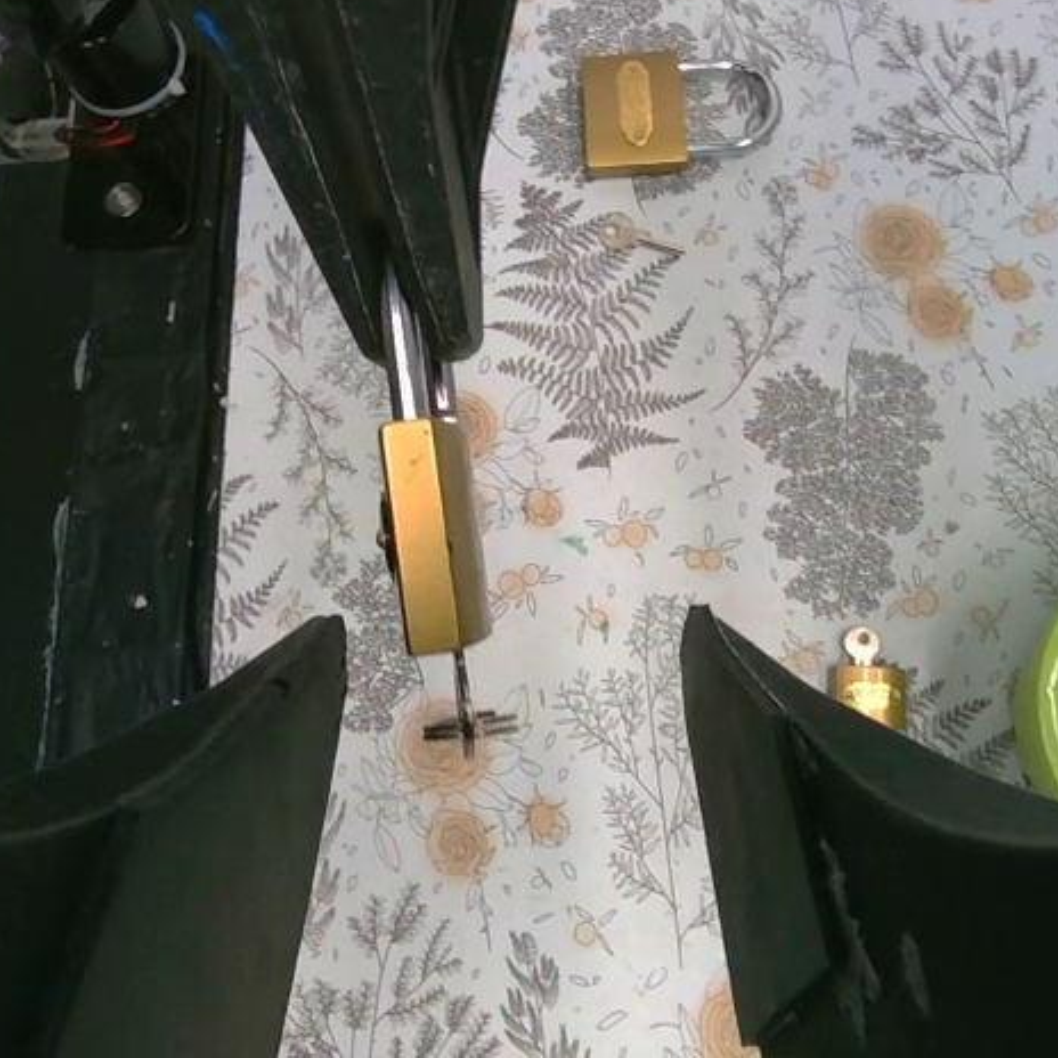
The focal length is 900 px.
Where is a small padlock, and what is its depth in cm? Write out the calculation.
Position in the image: (637, 128)
Opposite edges: (585, 116), (781, 108)
Size in the image = sqrt((781 - 585)**2 + (116 - 108)**2) = 196 px
Actual size ~ 10.0 cm
Distance from the camera = focal length * actual size / size in the image = 900 * 10.0 / 196 = 45.9 cm
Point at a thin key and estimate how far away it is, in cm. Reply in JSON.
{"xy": [621, 235], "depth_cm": 44.8}
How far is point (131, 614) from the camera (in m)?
0.420
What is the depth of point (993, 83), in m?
0.456
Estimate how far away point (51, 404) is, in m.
0.448
